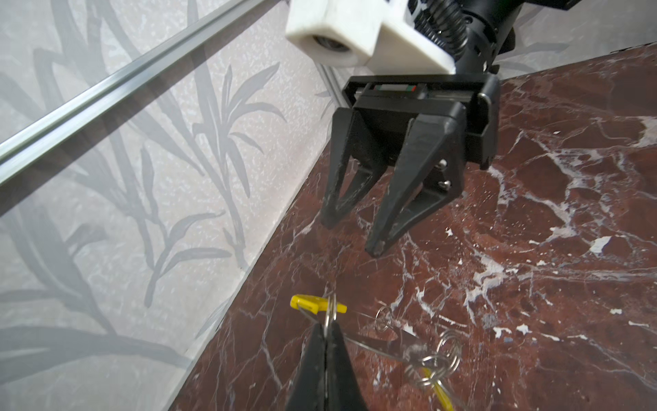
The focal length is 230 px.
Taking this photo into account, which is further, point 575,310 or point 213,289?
point 213,289

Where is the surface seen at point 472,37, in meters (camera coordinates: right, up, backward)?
(0.094, 0.102, -0.150)

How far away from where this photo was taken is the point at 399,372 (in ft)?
0.938

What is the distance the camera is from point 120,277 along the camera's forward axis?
393mm

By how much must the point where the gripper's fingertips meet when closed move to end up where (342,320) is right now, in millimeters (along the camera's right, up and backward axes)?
(23, -120, -268)

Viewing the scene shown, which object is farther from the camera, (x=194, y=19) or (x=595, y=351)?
(x=194, y=19)

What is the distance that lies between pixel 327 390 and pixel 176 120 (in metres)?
0.531

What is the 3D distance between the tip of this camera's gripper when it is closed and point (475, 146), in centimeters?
13.1

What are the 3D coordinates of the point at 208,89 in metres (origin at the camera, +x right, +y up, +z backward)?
(-0.258, 0.232, -0.499)

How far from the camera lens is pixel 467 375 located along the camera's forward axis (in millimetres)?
255

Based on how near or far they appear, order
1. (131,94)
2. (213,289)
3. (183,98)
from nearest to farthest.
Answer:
(131,94) < (183,98) < (213,289)

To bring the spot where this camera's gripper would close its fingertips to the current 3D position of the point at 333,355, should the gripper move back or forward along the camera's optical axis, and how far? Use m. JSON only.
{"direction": "back", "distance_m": 0.020}

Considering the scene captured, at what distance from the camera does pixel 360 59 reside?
9.9 cm

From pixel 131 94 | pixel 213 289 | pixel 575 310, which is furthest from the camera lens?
pixel 213 289

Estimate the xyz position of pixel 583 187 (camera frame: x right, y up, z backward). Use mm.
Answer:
(351, 22, -315)

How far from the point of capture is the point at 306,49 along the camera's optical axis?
108 mm

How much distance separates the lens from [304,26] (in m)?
0.092

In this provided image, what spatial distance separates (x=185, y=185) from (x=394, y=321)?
0.451m

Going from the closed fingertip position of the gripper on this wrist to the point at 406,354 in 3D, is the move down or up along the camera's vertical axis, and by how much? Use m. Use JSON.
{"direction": "down", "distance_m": 0.128}

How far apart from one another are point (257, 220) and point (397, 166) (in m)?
0.520

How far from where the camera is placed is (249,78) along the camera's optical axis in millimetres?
574

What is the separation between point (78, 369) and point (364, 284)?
46.2 cm

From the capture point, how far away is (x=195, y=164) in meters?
0.483

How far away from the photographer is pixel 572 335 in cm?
23.6

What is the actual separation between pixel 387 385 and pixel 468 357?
0.328ft

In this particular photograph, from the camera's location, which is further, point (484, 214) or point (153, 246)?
point (153, 246)

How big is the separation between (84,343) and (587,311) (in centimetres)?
67.3
